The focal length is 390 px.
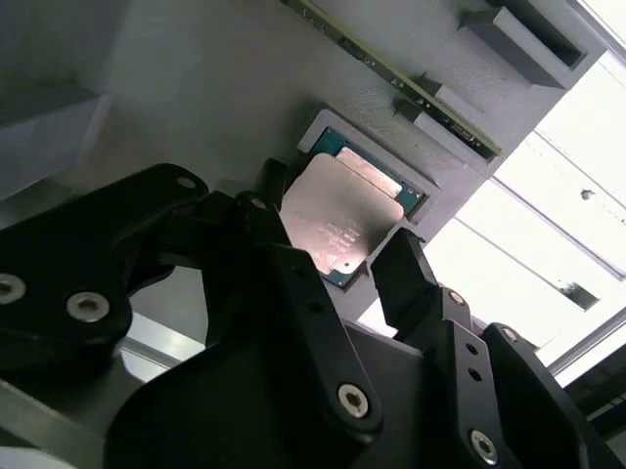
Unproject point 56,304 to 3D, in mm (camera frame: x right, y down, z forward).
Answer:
(-40, 11, 61)

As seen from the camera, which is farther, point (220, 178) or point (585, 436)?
point (220, 178)

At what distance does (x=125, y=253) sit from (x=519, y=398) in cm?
10.0

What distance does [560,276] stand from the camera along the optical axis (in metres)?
0.192

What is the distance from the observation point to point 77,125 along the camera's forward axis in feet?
0.448

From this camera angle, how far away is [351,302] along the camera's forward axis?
0.188m

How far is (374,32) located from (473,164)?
0.191 ft

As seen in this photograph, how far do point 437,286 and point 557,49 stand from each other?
0.084 m

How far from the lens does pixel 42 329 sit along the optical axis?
0.057m

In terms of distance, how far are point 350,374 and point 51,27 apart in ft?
0.500

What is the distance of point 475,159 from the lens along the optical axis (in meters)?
0.135

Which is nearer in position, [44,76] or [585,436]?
[585,436]

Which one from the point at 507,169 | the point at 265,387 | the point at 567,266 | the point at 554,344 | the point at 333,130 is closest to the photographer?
the point at 265,387

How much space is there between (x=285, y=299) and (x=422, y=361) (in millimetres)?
37

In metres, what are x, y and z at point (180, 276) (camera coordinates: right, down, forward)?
(-0.061, 0.020, 0.181)

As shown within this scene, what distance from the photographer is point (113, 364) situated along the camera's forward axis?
6.5 centimetres

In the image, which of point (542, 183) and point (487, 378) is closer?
point (487, 378)

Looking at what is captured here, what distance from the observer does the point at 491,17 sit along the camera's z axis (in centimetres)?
11.6

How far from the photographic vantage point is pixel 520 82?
0.142m

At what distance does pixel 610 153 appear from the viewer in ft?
0.537

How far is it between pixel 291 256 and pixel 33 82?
0.126 meters

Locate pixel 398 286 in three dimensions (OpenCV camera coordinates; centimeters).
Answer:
(3.0, 1.9, 13.3)

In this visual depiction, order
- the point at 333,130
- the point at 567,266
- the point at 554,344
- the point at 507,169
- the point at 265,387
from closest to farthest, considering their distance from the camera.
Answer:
the point at 265,387
the point at 333,130
the point at 507,169
the point at 567,266
the point at 554,344
